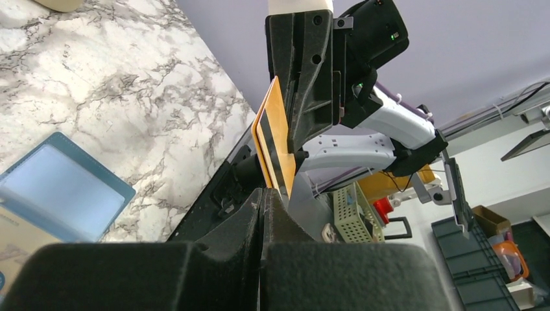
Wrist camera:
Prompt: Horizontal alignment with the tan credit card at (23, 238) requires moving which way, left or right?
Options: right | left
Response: left

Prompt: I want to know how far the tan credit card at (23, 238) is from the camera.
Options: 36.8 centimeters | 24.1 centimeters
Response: 24.1 centimeters

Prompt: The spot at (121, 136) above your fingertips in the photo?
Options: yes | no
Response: yes

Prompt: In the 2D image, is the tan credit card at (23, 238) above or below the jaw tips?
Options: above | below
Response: below

